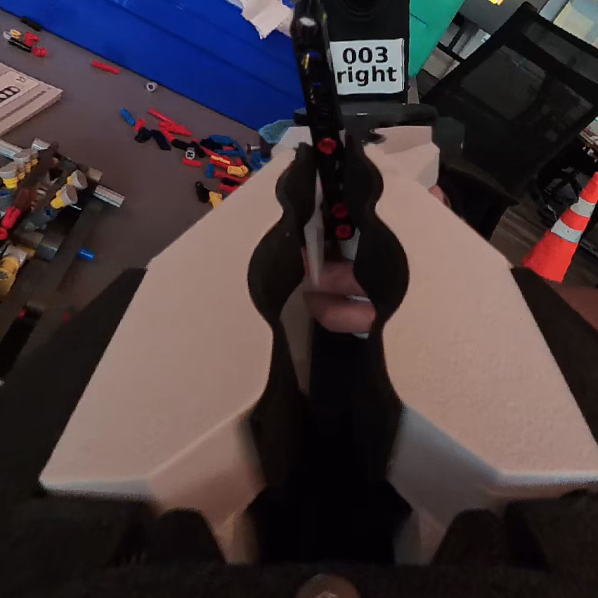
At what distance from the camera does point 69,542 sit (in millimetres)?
65

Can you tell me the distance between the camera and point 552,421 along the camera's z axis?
72mm

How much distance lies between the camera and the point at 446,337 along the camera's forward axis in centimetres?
8.3

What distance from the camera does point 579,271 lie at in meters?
3.403

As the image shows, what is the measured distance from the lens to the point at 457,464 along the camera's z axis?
0.069 meters

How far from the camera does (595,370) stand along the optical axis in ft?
0.255

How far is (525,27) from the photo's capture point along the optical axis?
53.03 inches

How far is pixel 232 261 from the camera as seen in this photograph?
0.098 m
